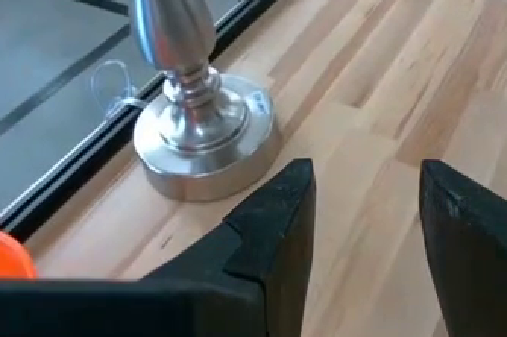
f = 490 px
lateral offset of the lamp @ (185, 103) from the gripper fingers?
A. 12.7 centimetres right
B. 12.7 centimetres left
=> B
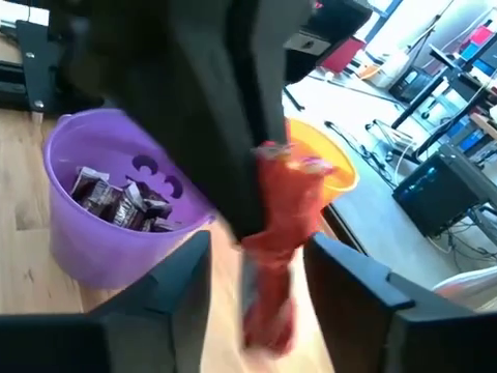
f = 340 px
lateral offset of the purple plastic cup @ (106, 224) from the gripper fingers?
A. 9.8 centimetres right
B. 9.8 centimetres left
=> B
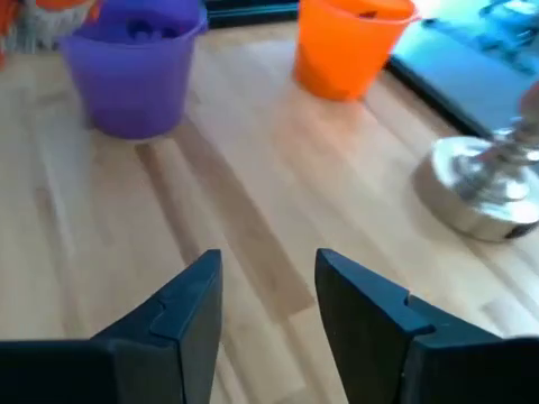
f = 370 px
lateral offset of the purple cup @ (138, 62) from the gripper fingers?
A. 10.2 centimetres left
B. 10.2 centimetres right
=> A
